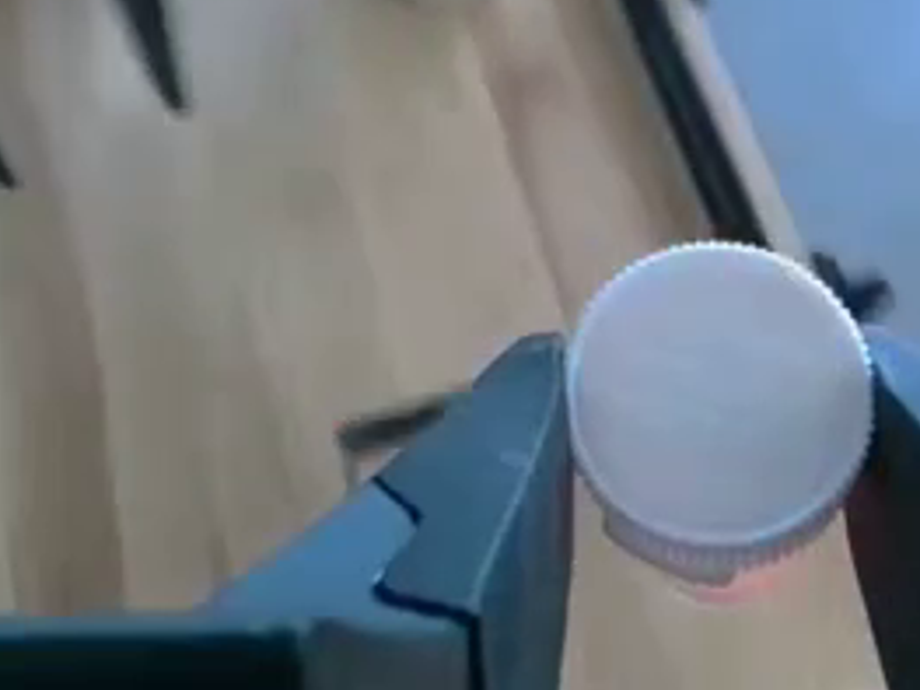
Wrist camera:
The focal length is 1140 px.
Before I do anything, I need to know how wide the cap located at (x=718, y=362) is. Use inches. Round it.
1 in
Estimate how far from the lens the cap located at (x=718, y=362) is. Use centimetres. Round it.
10 cm
